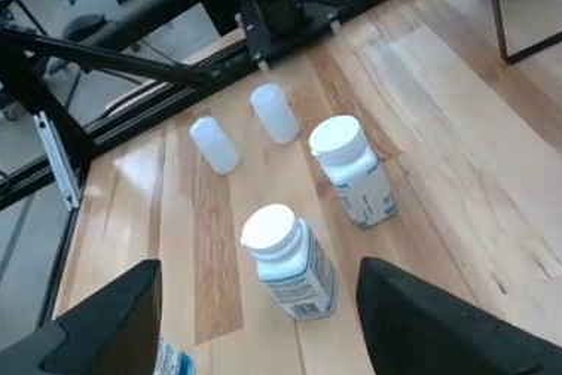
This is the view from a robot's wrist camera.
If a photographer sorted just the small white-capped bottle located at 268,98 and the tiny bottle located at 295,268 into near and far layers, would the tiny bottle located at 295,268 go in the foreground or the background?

The foreground

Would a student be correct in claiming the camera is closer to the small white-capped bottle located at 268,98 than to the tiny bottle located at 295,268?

No

